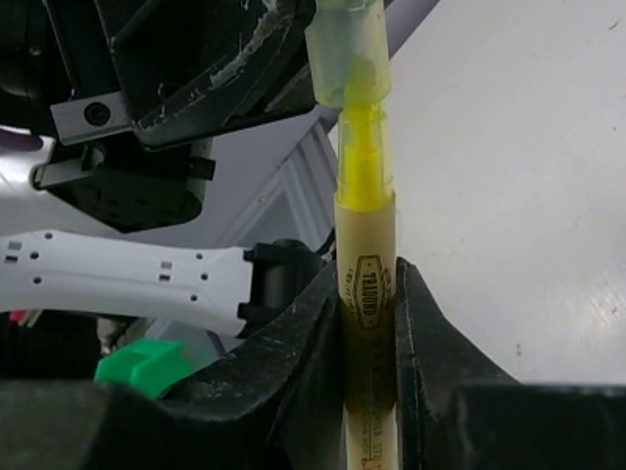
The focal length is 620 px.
Give an estimate of the distance between the pen seen at (368, 234) and point (223, 378). No need to be exact. Reply in plain English. About 4 cm apart.
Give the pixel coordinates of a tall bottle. I can't spot any tall bottle.
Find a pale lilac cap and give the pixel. I can't answer that: there isn't a pale lilac cap in the photo.
